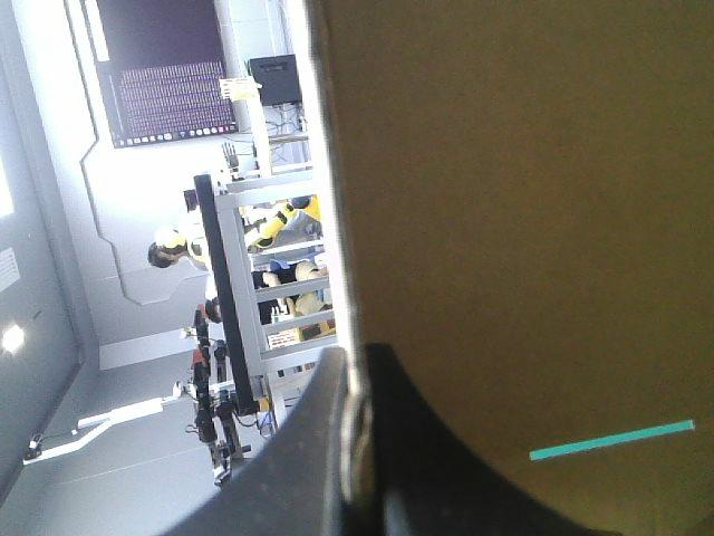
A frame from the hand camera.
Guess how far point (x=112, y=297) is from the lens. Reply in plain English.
The picture puts point (x=112, y=297) at a depth of 4.77 meters.
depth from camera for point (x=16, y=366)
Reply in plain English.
Point (x=16, y=366) sits 3.76 meters from the camera.
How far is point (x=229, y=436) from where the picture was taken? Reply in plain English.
Point (x=229, y=436) has a depth from the camera of 2.07 meters.
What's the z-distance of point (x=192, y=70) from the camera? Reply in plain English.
The camera sees point (x=192, y=70) at a depth of 4.49 meters.
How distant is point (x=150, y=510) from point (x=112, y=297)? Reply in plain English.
Point (x=112, y=297) and point (x=150, y=510) are 2.00 meters apart.
